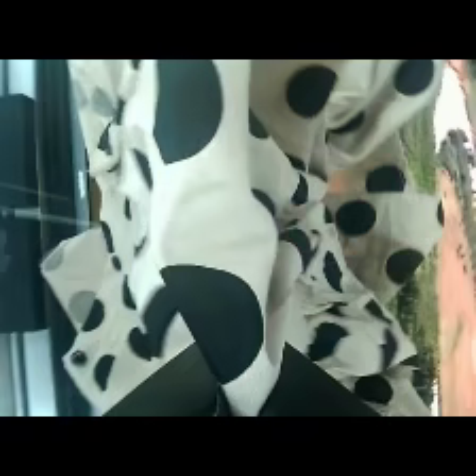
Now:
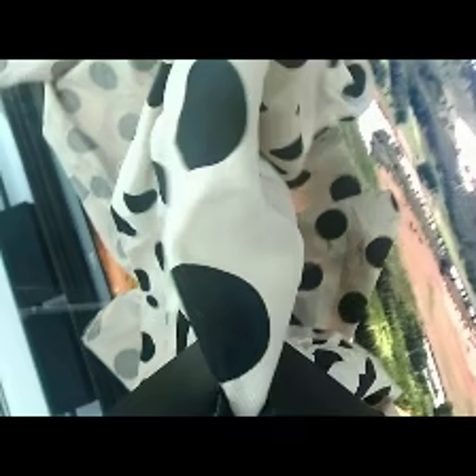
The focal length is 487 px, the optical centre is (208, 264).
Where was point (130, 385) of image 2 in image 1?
[78, 333]
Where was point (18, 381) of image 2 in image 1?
out of view
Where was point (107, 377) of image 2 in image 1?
[60, 314]
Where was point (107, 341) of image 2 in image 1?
[66, 275]
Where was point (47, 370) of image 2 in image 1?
[0, 287]
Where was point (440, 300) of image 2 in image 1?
[463, 346]
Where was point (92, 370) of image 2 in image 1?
[46, 302]
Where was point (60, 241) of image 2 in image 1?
[52, 148]
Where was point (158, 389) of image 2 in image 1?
on the gripper
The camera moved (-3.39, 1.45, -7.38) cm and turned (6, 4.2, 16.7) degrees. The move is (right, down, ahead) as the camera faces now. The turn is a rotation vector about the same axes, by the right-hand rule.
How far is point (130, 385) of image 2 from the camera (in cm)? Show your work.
In image 1: (78, 333)
Lens distortion: small
Corrected for the turn = (78, 333) rotated by (-6, -4.2, -16.7) degrees = (70, 429)
Shift in x = 70 - 130 = -60 px
Pixels from centre = 70 - 208 = -138 px
Depth = (focal length * move right - pixels from centre * move ahead) / shift = (487 * (-3.39) - (-138) * (-7.38)) / (-60) = (-1650.93 - 1018.44) / (-60) = -2669.37 / (-60) = 44.5 cm
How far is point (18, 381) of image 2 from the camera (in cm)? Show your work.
In image 1: out of view, so can't triangulate
Depth by eye: about 47.9 cm
